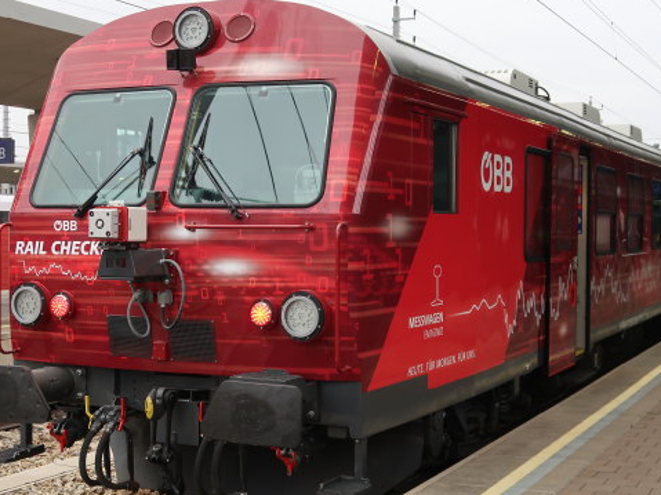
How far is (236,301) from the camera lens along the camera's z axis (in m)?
5.34

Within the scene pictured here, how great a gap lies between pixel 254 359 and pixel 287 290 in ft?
1.48

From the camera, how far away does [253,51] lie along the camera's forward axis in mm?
5587

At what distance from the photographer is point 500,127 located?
6.97 m

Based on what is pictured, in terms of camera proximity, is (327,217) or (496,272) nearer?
(327,217)

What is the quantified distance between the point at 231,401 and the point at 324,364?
542mm

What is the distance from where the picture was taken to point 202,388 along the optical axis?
216 inches

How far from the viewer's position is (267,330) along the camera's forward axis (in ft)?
17.2

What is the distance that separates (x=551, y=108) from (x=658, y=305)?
5.70 m

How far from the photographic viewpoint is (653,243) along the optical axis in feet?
41.6

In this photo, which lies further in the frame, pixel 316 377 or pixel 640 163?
pixel 640 163

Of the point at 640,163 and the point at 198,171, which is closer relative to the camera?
the point at 198,171

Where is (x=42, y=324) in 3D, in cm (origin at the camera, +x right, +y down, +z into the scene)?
(-182, 49, 594)

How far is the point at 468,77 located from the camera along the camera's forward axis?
22.0 ft

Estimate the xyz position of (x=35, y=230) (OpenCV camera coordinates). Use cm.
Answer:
(-187, -10, 597)

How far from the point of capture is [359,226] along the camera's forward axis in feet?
16.8

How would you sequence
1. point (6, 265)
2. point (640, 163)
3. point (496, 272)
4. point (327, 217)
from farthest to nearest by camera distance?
1. point (6, 265)
2. point (640, 163)
3. point (496, 272)
4. point (327, 217)

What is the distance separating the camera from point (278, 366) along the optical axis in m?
5.24

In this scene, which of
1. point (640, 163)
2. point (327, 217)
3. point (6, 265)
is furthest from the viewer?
point (6, 265)

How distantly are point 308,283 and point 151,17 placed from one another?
7.02 ft

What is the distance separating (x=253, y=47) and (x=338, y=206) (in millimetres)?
1198

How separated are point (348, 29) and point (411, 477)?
11.3ft

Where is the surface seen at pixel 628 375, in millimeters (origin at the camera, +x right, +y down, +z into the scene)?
(3172, 1365, 10006)
